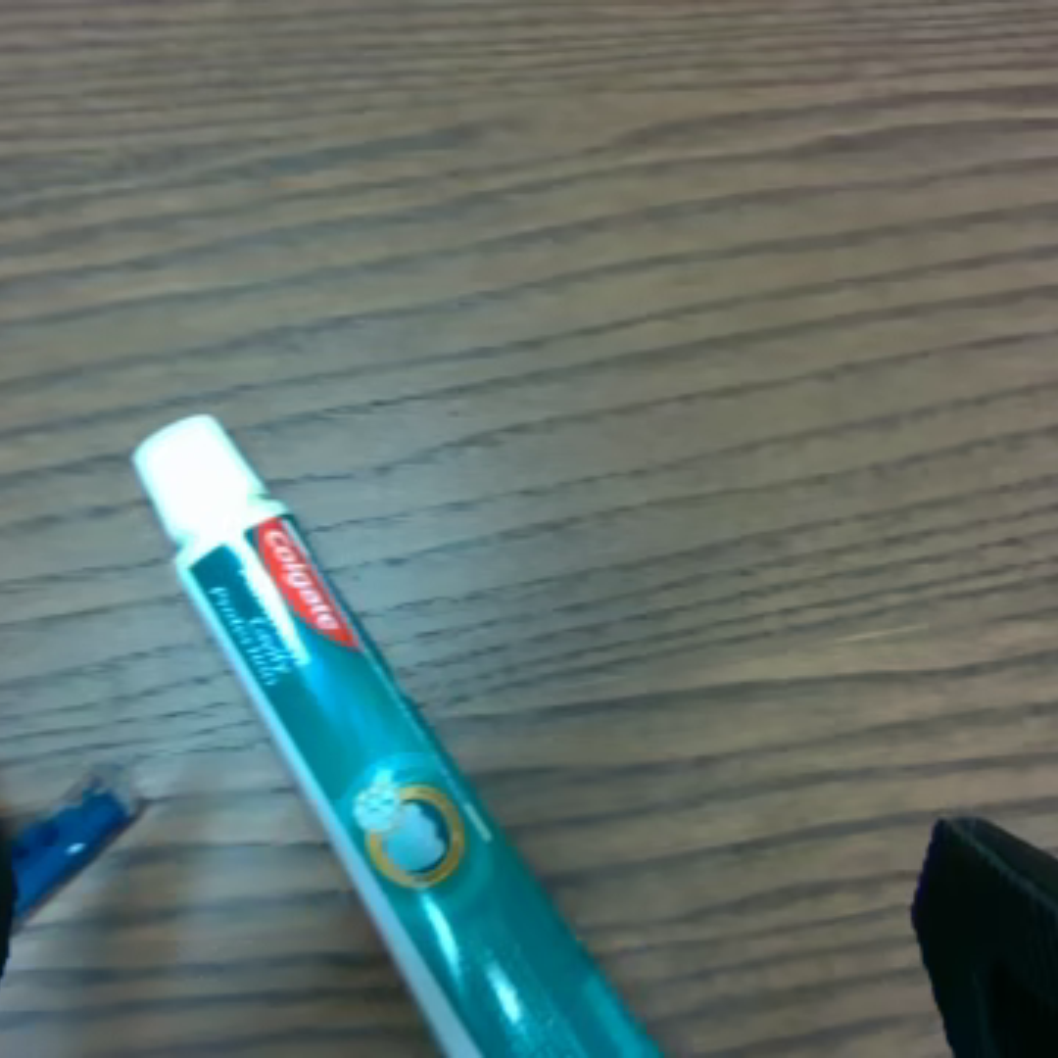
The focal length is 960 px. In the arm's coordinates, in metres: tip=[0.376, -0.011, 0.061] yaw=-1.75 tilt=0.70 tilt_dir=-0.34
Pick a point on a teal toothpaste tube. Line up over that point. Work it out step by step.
Teal toothpaste tube: at (512, 997)
Where the gripper would land: (403, 839)
Offset right in the picture ≈ 0.016 m
Offset up in the picture ≈ -0.022 m
Picture right, in the arm's axes = (cos(yaw), sin(yaw)) = (cos(-1.75), sin(-1.75)) = (-0.178, -0.984)
Picture up, in the arm's axes = (-sin(yaw), cos(yaw)) = (0.984, -0.178)
Move = offset right · picture right + offset up · picture up = 0.016 · (-0.178, -0.984) + (-0.022) · (0.984, -0.178) = (-0.024, -0.012) m
New position = tip + move = (0.376, -0.011) + (-0.024, -0.012) = (0.352, -0.023) m
Length of the move = √((-0.024)² + (-0.012)²) = 0.027 m
Already lined up (within 0.02 m)? 0.027 ≥ 0.02, so no
